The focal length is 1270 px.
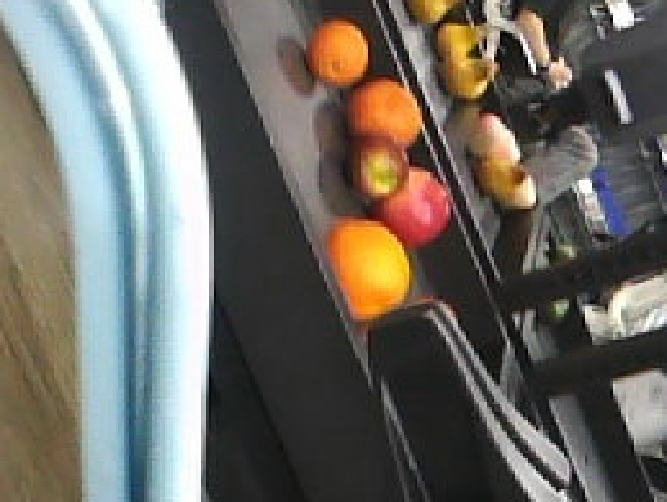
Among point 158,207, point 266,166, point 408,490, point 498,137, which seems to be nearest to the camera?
point 158,207

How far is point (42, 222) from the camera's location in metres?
1.18

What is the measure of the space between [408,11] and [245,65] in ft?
4.40

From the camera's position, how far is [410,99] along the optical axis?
5.446 ft

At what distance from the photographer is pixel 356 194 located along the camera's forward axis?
60.71 inches

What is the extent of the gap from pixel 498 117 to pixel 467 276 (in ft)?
3.03

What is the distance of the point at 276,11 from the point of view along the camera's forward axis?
145.7 cm

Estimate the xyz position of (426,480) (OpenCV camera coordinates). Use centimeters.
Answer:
(2.7, 6.8, 38.1)

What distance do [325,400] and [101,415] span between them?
997 millimetres

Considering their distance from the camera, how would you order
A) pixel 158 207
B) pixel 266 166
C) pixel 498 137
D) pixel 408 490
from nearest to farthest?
pixel 158 207 → pixel 408 490 → pixel 266 166 → pixel 498 137

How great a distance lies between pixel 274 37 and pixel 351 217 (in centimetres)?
22.7

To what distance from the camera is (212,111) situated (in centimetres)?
103.7

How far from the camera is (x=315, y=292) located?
3.490 ft

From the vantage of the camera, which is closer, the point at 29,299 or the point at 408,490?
the point at 408,490

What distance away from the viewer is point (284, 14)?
149.4 centimetres

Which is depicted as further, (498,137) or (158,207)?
(498,137)

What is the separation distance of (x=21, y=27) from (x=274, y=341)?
997mm

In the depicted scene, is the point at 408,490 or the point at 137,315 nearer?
the point at 137,315

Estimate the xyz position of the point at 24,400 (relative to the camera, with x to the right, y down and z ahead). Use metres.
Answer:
(-0.307, 0.150, 1.241)

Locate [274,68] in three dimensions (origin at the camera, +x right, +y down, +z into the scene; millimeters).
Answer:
(-63, -194, 1366)

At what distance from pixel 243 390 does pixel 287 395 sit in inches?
2.61

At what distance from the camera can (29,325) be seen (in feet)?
3.99

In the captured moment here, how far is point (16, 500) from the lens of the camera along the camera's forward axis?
1.28 meters
